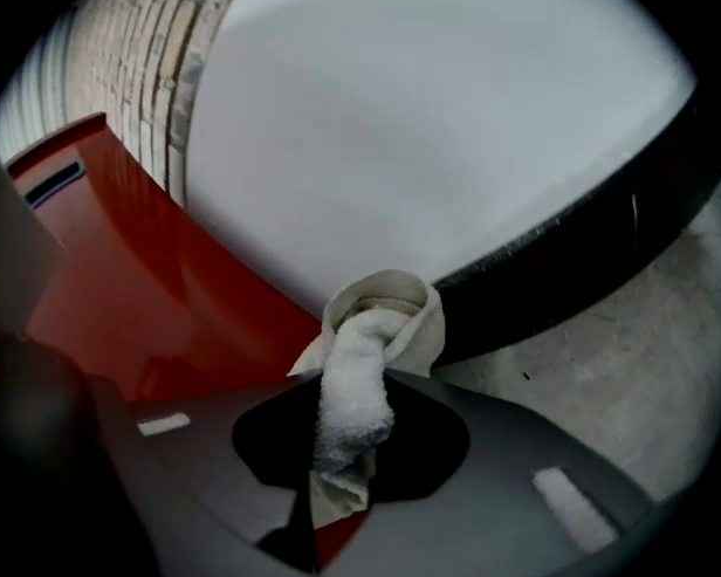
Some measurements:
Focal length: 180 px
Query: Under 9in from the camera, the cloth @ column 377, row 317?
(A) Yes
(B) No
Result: A
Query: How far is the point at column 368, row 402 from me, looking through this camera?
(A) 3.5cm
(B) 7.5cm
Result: B
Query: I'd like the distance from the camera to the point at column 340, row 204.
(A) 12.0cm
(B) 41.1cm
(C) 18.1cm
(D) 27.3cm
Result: A
